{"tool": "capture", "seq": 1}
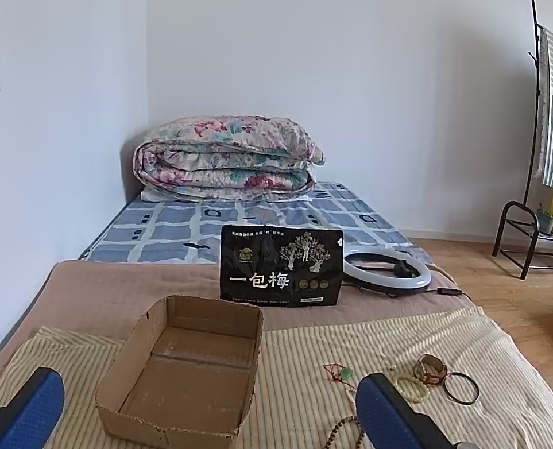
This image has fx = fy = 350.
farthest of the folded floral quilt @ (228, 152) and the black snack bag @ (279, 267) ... The folded floral quilt.
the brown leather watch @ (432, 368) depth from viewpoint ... 509mm.
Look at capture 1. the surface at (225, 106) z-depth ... 1742mm.
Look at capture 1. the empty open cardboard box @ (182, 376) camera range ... 451mm.
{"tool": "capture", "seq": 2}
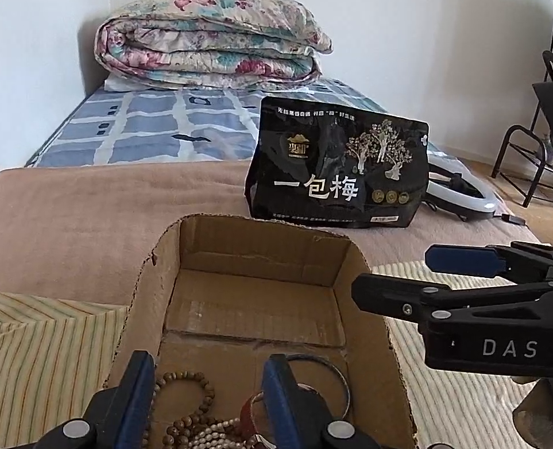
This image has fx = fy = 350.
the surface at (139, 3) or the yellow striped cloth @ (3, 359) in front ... The yellow striped cloth @ (3, 359).
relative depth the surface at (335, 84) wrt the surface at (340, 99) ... 230mm.
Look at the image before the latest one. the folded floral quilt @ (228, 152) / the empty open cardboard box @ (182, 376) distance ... 1013mm.
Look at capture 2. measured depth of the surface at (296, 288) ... 337mm.
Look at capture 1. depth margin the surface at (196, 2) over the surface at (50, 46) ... 913mm.
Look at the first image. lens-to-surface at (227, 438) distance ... 304mm.
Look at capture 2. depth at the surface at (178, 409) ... 211mm.
